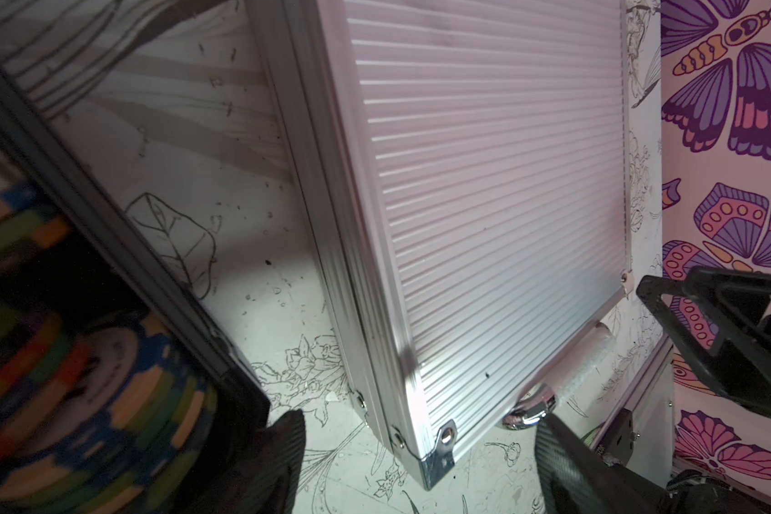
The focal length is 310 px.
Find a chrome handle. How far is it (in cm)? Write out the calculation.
Location: (532, 408)
Opposite edges: (509, 428), (553, 390)
Span in the image = √((553 - 509)² + (428 - 390)²) = 58 px
True span ≈ 2.8 cm
Depth = focal length × true span / span in the image = 310 × 2.8 / 58 = 15.0 cm
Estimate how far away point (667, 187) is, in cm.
46.9
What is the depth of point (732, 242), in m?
0.430
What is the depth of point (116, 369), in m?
0.069
